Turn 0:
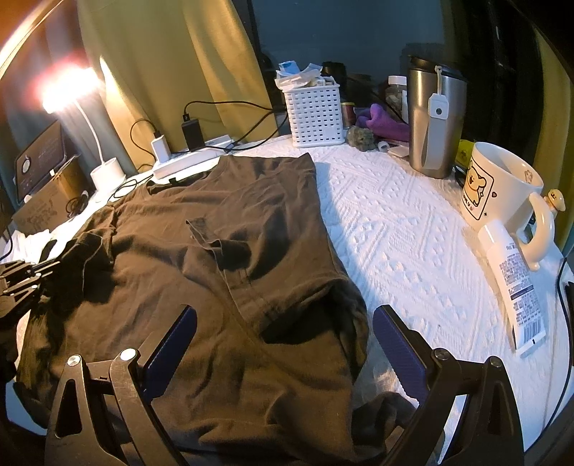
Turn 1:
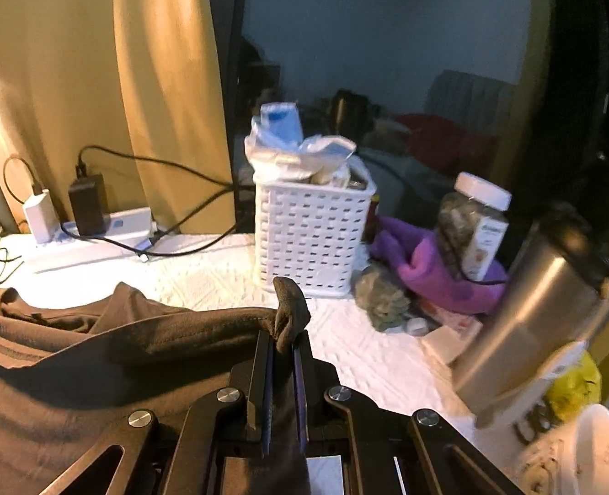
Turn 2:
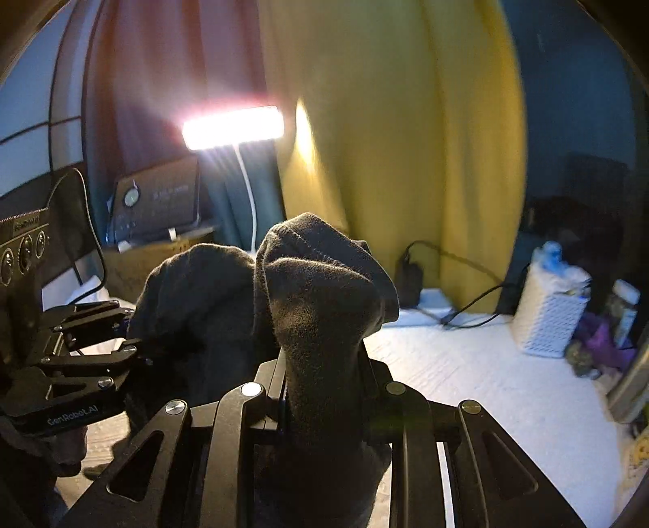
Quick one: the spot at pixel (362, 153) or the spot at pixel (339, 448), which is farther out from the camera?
spot at pixel (362, 153)
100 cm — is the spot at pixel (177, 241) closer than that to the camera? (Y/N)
Y.
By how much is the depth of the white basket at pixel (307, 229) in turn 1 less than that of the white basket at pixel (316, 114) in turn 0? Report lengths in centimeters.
10
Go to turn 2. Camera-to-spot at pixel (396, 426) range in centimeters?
6
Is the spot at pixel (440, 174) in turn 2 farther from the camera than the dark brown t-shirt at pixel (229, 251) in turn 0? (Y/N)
Y.
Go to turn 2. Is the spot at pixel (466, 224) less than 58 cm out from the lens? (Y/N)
Y.
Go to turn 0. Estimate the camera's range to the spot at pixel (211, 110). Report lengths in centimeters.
41
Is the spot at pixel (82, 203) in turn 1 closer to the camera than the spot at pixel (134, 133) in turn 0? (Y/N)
Y.
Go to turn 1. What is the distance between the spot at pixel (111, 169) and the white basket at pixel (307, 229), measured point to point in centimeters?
26
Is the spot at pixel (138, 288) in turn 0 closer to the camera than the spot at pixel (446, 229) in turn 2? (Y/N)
Y.
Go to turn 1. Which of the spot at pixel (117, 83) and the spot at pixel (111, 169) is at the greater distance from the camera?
spot at pixel (111, 169)
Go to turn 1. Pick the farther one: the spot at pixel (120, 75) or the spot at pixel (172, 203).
spot at pixel (172, 203)
